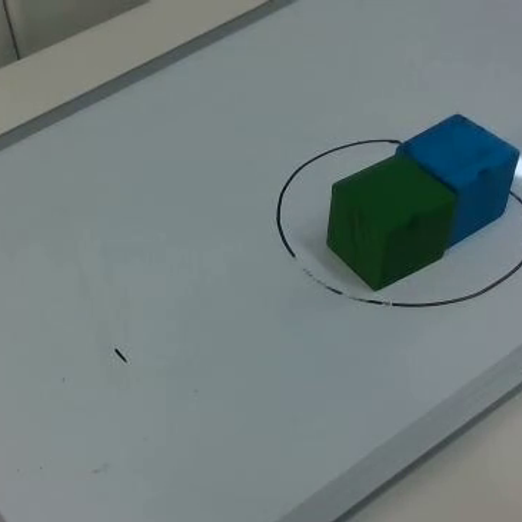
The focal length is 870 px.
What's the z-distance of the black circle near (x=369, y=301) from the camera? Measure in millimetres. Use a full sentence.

Along the camera's viewing axis, the black circle near (x=369, y=301) is 512 mm out.

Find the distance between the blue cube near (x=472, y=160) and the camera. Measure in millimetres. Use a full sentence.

The blue cube near (x=472, y=160) sits 503 mm from the camera.

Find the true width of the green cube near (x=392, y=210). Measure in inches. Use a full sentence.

The breadth of the green cube near (x=392, y=210) is about 2.9 in.

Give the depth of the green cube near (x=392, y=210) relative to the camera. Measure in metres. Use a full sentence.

Seen from the camera, the green cube near (x=392, y=210) lies at a depth of 0.486 m.

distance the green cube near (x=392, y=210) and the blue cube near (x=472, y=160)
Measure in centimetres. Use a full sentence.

Measured point to point, the green cube near (x=392, y=210) and the blue cube near (x=472, y=160) are 6.1 cm apart.

